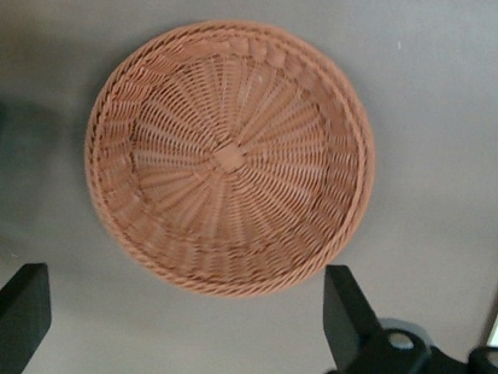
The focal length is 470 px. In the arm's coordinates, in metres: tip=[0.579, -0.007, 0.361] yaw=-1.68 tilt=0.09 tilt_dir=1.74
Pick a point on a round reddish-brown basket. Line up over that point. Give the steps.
Round reddish-brown basket: at (230, 148)
Going straight down, the gripper lands at: (240, 109)
Error right in the picture: about -0.010 m
Error up in the picture: about -0.043 m
Picture right, in the arm's axes = (cos(yaw), sin(yaw)) = (cos(-1.68), sin(-1.68)) = (-0.109, -0.994)
Picture up, in the arm's axes = (-sin(yaw), cos(yaw)) = (0.994, -0.109)
Move = error right * picture right + error up * picture up = -0.010 * (-0.109, -0.994) + (-0.043) * (0.994, -0.109) = (-0.042, 0.015) m
New position = tip + move = (0.579, -0.007) + (-0.042, 0.015) = (0.537, 0.008) m
Distance to move = sqrt((-0.042)^2 + 0.015^2) = 0.045 m
Lined up to begin with (within 0.02 m)? 0.045 >= 0.02, so no
